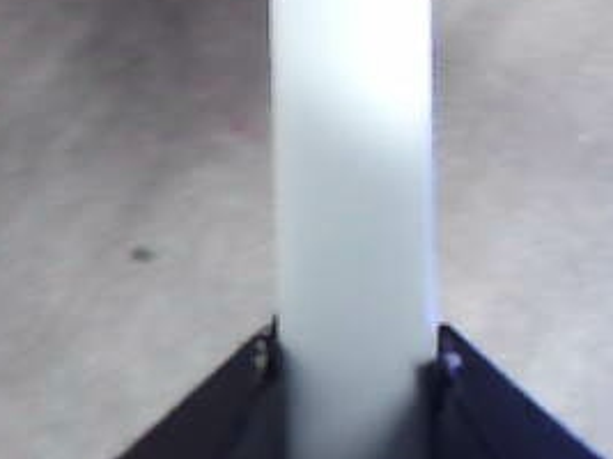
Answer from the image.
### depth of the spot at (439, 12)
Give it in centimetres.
26.6

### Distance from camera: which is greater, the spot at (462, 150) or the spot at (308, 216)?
spot at (462, 150)

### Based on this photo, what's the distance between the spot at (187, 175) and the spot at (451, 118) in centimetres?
7.2

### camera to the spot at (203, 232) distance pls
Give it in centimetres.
28.1

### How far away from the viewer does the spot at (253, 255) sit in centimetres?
27.9

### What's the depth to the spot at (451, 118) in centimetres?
26.7

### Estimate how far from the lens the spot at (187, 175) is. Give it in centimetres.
28.1

